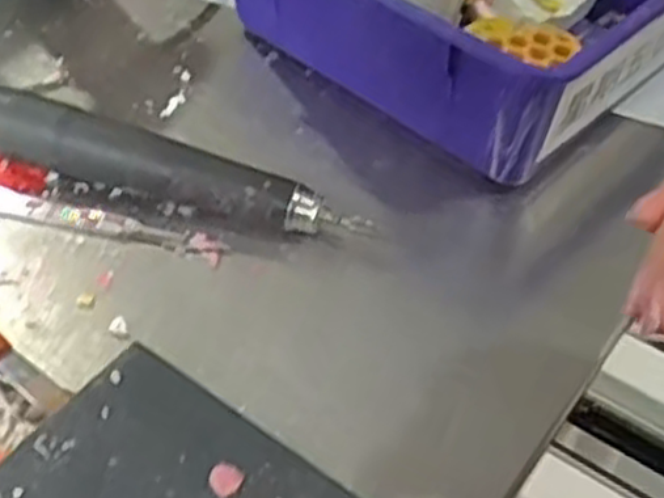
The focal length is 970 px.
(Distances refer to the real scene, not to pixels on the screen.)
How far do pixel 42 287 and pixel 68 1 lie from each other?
17.7 centimetres

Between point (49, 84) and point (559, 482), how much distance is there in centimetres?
28.9

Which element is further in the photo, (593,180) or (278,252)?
(593,180)

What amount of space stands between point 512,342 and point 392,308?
0.042m

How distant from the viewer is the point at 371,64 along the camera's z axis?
385mm

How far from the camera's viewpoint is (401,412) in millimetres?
317

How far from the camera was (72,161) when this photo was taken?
366 mm

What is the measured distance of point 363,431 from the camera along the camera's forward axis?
310mm

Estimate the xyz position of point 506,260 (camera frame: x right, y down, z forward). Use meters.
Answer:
(0.065, 0.004, 0.365)

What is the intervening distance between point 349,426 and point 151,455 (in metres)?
0.119

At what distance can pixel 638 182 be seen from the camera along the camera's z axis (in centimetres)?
41.9

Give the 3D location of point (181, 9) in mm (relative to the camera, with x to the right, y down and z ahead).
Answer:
(-72, -114, 457)

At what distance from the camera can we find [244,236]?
13.95 inches

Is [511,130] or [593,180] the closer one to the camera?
[511,130]

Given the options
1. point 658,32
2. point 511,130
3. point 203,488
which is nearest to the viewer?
point 203,488

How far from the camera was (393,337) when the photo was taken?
1.086 feet

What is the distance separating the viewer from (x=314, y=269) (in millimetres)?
349

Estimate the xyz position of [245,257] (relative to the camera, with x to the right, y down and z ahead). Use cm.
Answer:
(-3.1, 0.3, 35.1)

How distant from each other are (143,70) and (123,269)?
0.120 m

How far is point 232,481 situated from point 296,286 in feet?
0.496

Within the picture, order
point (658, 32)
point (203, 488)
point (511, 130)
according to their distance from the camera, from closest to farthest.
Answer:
point (203, 488) → point (511, 130) → point (658, 32)

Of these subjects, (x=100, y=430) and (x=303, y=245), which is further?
(x=303, y=245)

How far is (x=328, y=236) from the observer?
1.164ft
